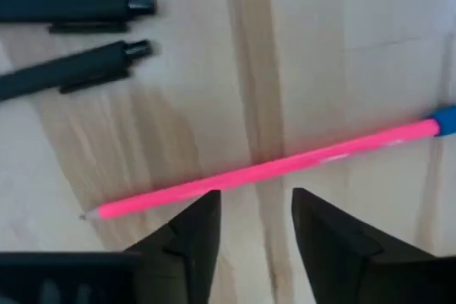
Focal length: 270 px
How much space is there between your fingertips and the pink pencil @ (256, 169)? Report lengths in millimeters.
19
